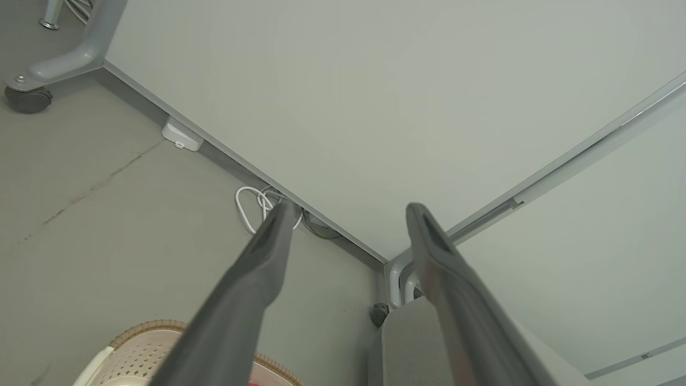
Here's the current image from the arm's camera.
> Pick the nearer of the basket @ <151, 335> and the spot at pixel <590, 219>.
basket @ <151, 335>
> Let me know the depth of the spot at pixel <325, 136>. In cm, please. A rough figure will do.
74
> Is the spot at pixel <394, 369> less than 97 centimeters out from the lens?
yes
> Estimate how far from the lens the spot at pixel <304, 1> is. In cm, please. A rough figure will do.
58
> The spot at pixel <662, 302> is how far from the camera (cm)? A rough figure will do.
97
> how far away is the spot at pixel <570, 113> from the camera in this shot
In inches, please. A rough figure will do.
26
